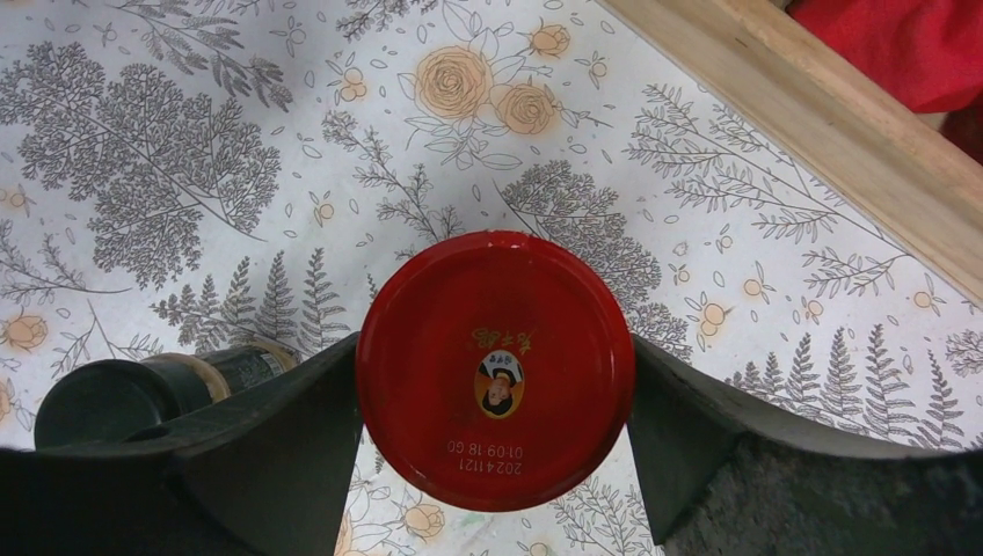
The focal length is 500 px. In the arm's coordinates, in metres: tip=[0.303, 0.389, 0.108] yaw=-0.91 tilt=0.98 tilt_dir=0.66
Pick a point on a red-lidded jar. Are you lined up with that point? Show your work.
Red-lidded jar: at (496, 356)
Where the gripper would land if lowered straight down: (493, 342)
Error right in the image ≈ 0.001 m
Error up in the image ≈ -0.002 m
Image right, in the arm's axes = (cos(yaw), sin(yaw)) = (cos(-0.91), sin(-0.91)) = (0.614, -0.790)
Image up, in the arm's axes = (-sin(yaw), cos(yaw)) = (0.790, 0.614)
Move = error right * image right + error up * image up = 0.001 * (0.614, -0.790) + (-0.002) * (0.790, 0.614) = (-0.001, -0.002) m
Target = tip + move = (0.303, 0.389) + (-0.001, -0.002) = (0.302, 0.387) m
Distance to move = sqrt((-0.001)^2 + (-0.002)^2) = 0.002 m
Lined up (within 0.02 m)? 0.002 < 0.02, so yes
